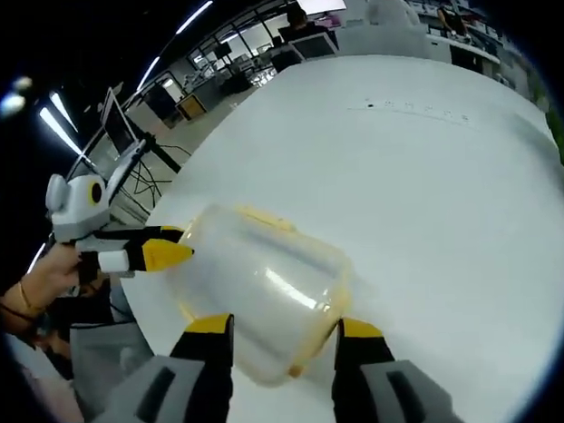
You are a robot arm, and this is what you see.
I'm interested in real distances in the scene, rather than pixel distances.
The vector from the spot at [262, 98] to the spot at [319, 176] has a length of 50.3 cm.
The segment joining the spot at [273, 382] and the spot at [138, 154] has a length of 65.0 cm.
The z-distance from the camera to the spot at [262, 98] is 59.7 cm.
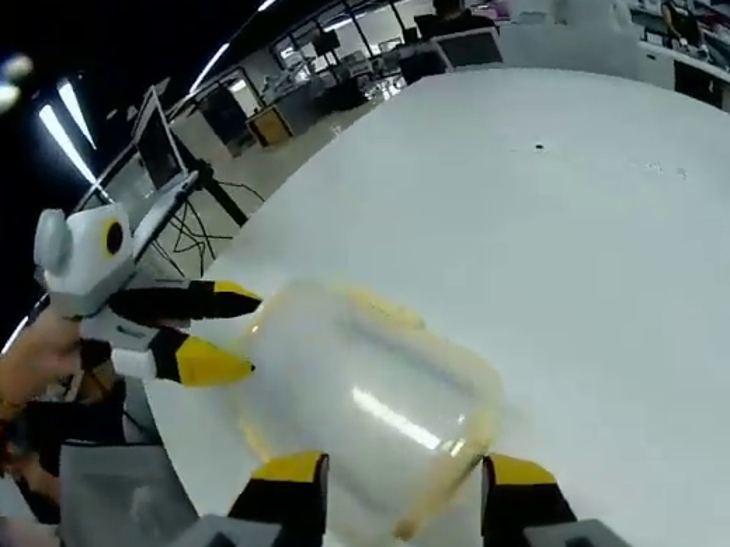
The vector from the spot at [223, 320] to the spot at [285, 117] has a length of 455.0 cm.
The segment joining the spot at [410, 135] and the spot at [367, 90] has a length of 479.2 cm.
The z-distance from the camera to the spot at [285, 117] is 402.0 cm.
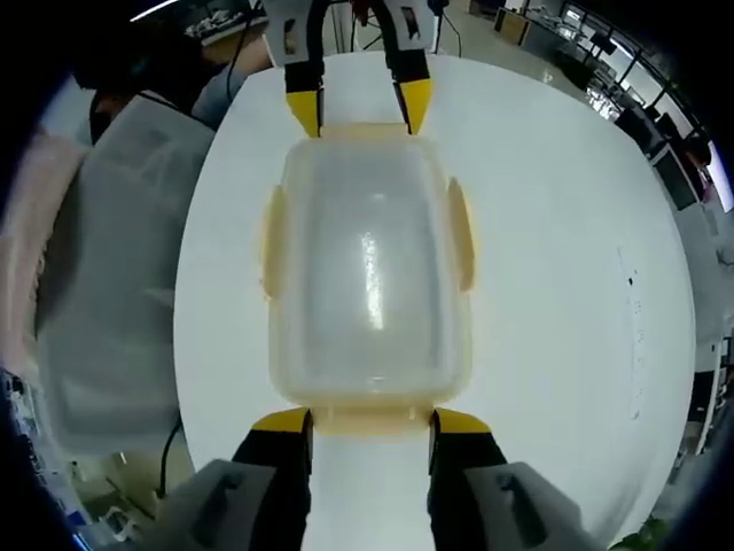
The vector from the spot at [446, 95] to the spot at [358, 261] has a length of 29.4 cm.
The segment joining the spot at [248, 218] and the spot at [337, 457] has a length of 24.0 cm.
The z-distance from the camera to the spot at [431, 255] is 20.8 cm.
